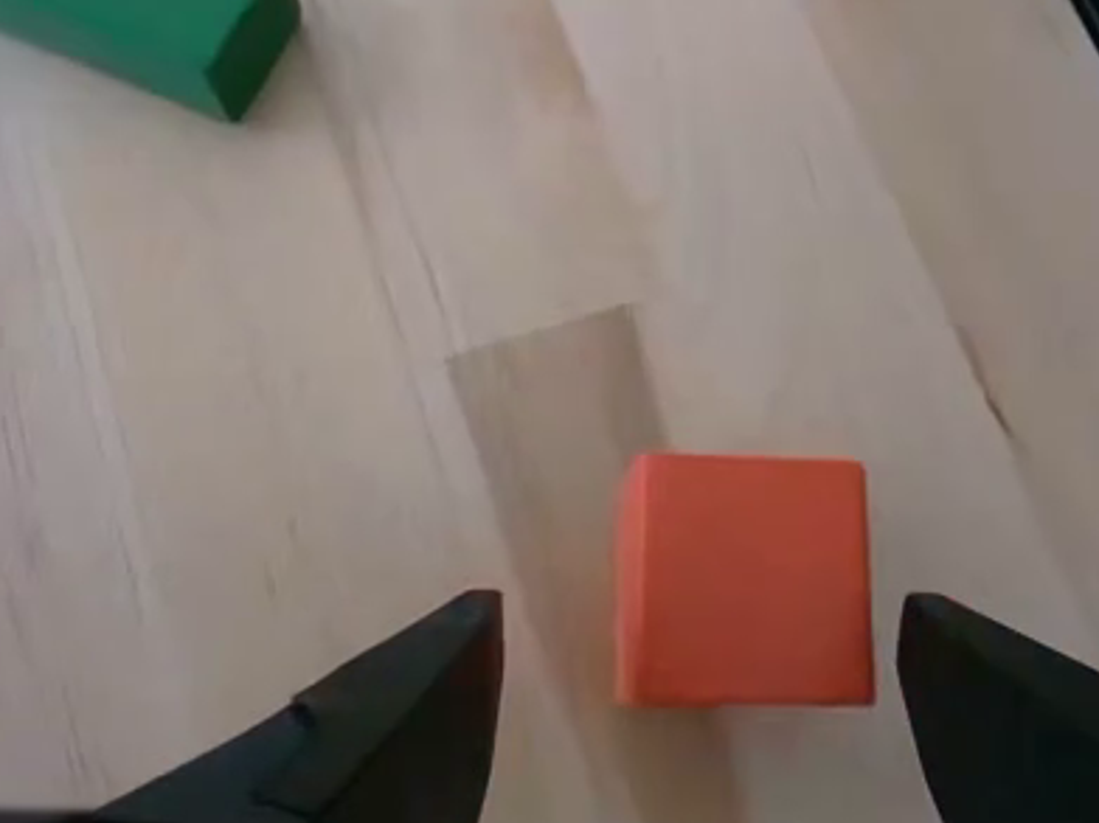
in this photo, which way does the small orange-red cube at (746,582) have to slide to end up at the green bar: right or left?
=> Left
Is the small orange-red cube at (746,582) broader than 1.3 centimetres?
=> Yes
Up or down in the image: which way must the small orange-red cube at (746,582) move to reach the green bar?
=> Up
